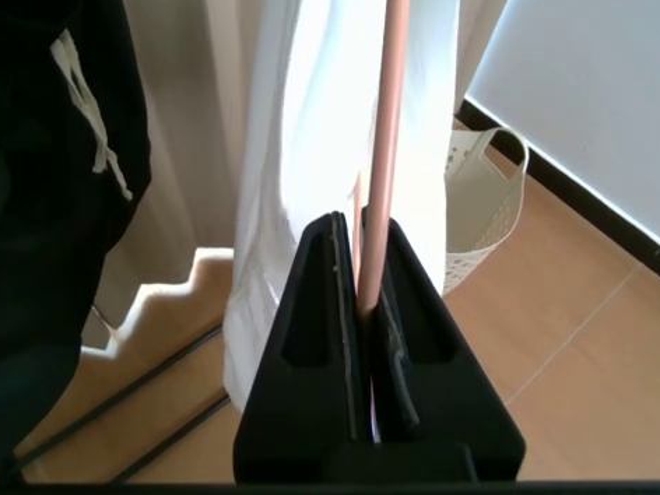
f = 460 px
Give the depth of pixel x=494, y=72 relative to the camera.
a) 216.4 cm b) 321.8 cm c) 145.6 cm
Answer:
c
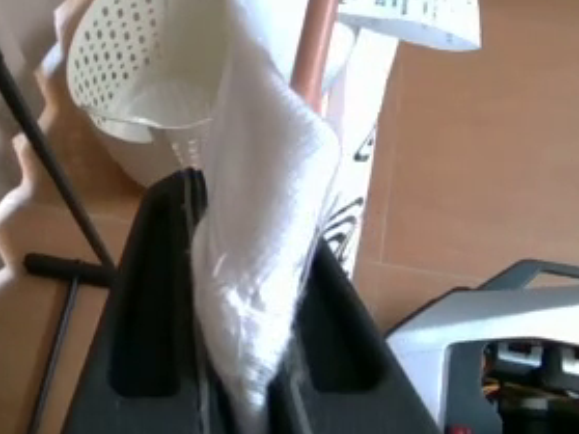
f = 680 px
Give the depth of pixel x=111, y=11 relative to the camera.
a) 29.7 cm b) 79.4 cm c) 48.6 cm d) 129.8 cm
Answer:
d
